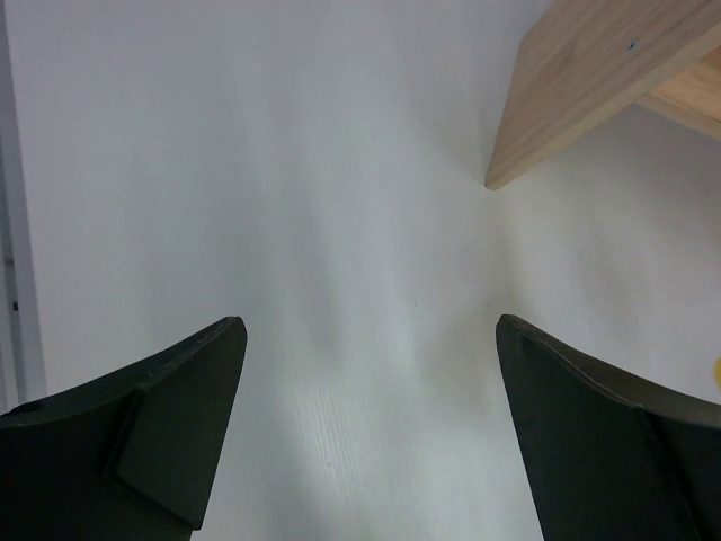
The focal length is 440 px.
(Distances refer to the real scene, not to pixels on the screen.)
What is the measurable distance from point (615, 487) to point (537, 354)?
3.9 centimetres

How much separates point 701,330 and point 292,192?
509mm

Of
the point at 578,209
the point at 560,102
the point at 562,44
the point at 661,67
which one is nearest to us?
the point at 661,67

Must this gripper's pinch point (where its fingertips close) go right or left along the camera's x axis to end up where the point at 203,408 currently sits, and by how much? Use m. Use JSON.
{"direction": "left", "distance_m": 0.044}

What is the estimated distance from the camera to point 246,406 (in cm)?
41.5

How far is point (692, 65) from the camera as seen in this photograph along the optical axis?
0.300 meters

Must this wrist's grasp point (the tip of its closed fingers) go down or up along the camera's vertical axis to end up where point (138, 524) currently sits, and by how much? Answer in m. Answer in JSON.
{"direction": "down", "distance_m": 0.030}

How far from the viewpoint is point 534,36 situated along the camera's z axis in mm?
496

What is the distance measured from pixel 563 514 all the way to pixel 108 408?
0.097m

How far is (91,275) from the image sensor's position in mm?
405

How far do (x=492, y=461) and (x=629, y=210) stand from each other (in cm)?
33.8

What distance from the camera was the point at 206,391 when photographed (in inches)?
4.58

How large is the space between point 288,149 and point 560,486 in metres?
0.418

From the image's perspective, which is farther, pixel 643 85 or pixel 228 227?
pixel 228 227

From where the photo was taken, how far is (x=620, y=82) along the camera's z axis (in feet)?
0.994

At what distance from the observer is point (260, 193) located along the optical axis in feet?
1.462

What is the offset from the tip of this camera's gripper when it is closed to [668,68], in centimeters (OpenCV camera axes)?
(18.5, -14.4, 11.9)

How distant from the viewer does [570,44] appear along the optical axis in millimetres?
397

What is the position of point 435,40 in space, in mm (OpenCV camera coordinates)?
(81, -269, 510)

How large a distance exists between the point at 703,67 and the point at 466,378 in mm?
325

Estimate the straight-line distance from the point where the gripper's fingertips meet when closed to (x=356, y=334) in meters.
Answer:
0.299

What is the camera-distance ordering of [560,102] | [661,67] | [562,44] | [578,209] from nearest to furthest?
[661,67]
[560,102]
[562,44]
[578,209]

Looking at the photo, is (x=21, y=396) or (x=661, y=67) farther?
(x=21, y=396)

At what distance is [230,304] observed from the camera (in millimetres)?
425

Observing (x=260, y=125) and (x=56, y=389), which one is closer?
(x=56, y=389)

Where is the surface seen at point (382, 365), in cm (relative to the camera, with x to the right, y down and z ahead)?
(1.6, 9.5, 44.5)

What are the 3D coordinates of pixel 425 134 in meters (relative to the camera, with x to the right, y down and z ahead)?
(0.066, -0.152, 0.490)
